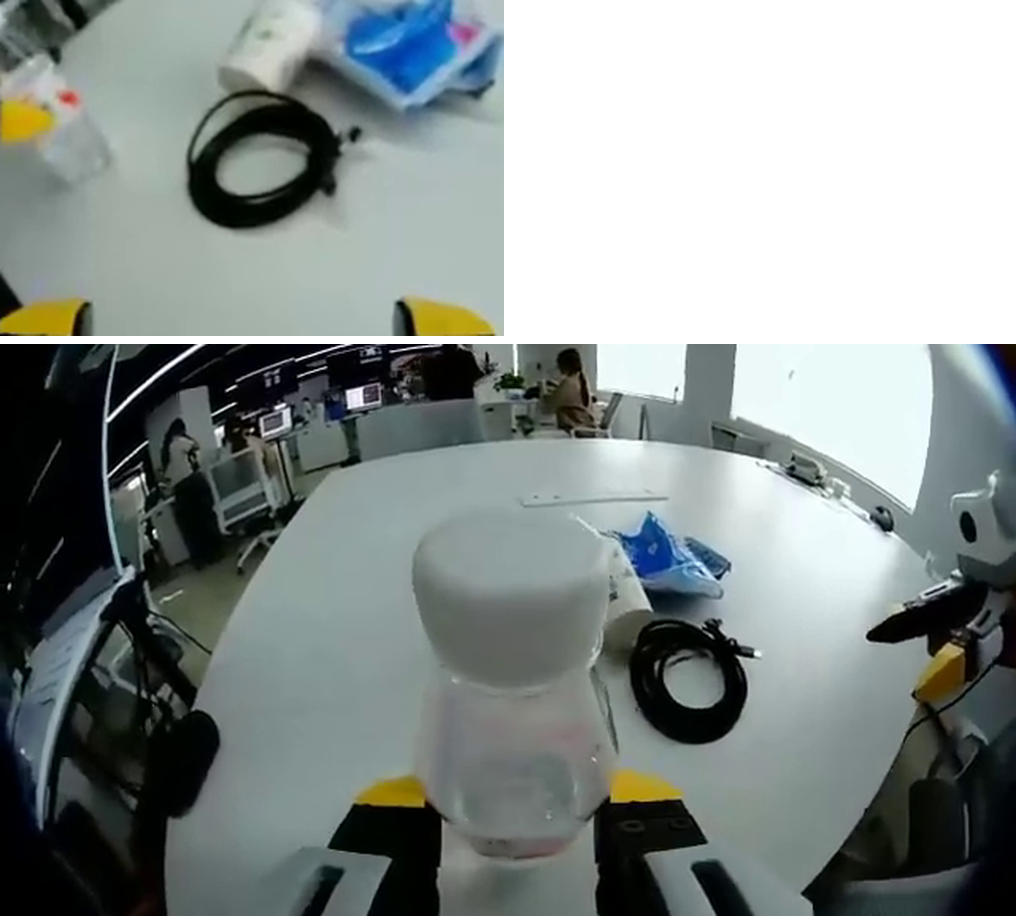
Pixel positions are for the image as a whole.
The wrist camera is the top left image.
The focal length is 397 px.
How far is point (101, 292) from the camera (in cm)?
24.8
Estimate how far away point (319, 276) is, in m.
0.209
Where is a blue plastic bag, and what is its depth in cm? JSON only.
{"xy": [413, 43], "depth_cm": 27.7}
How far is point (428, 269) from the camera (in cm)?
18.7
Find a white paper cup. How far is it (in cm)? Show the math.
Location: (271, 43)
Edges: (242, 28), (299, 66)
Apparent size = √((299 − 242)² + (66 − 28)²) = 69 px
Physical size ≈ 5.5 cm
Depth = focal length × physical size / apparent size = 397 × 5.5 / 69 = 31.6 cm
